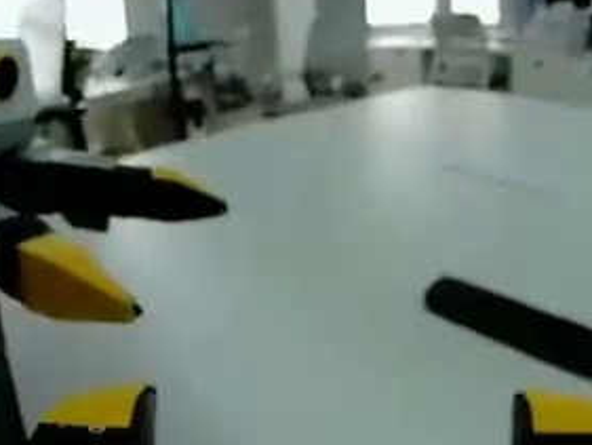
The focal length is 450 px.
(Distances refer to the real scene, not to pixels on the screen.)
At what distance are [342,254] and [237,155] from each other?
1.241ft

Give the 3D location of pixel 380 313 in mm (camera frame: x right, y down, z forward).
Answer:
(62, 68, 324)

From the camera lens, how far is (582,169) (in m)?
0.539

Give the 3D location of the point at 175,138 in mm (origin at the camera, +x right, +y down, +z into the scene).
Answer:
(-624, -424, 2217)

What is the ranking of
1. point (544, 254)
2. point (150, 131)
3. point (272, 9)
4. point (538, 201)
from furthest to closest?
point (272, 9), point (150, 131), point (538, 201), point (544, 254)

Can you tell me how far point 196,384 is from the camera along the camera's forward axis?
0.271 metres

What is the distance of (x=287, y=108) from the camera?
2.509 meters

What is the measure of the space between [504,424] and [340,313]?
0.494 feet

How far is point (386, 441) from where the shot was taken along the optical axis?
0.719ft

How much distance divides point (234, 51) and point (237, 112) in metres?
0.350

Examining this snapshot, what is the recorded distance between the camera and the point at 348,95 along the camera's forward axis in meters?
2.391

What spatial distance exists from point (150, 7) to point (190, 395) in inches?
154.36

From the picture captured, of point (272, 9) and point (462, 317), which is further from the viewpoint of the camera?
point (272, 9)

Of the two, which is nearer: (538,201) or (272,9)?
(538,201)

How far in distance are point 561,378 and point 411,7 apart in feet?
16.375

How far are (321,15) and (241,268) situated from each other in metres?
3.853

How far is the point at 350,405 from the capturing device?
24.7cm

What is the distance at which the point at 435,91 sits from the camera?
3.748ft

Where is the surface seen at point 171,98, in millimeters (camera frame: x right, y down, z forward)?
(-632, -610, 2119)

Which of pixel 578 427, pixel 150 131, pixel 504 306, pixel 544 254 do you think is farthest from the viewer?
pixel 150 131

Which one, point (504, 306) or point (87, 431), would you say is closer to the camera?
point (87, 431)

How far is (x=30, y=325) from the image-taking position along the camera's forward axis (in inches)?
13.01

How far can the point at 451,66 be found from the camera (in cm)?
275.5
